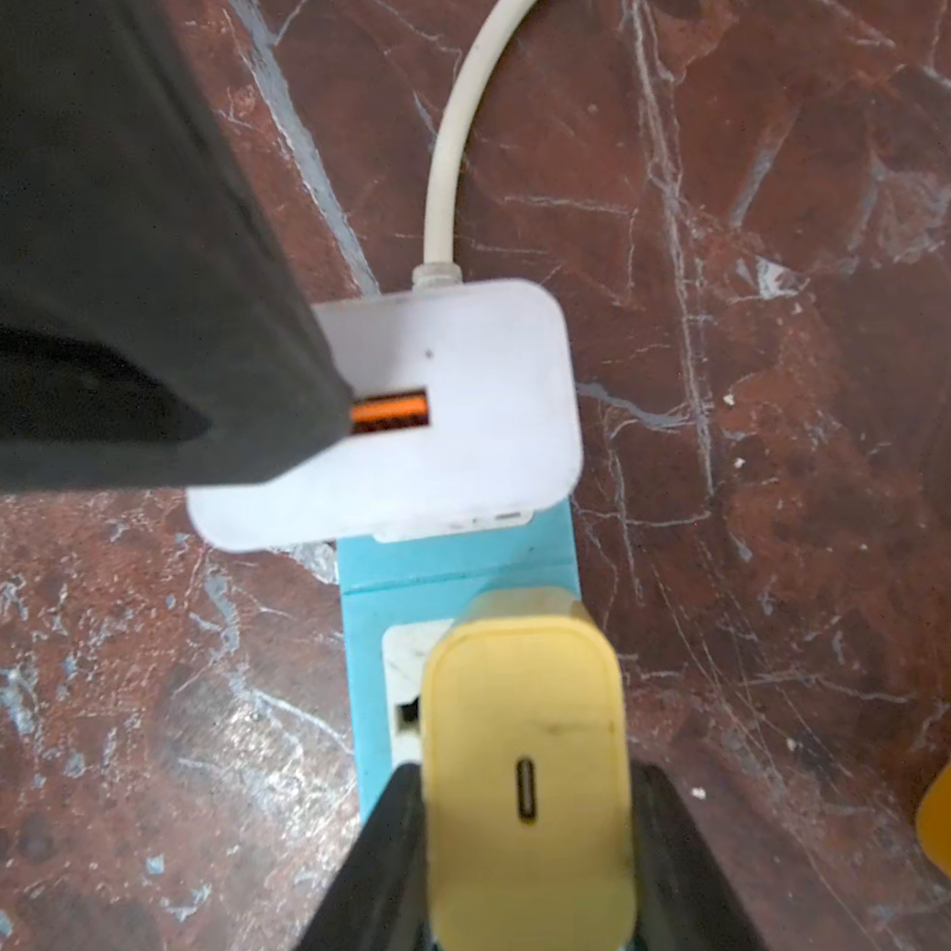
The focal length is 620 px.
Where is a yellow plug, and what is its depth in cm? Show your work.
Pixel: (522, 686)
Endpoints: (423, 787), (629, 777)
Span in the image = sqrt((629 - 423)**2 + (787 - 777)**2) = 206 px
Physical span ~ 2.7 cm
Distance from the camera = focal length * physical span / span in the image = 620 * 2.7 / 206 = 8.1 cm
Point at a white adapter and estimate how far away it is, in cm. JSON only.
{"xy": [461, 452], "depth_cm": 7.7}
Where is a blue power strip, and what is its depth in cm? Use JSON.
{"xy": [406, 582], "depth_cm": 12.2}
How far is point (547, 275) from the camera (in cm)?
16.4
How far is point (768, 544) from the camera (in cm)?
15.8
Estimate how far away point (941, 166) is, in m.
0.169
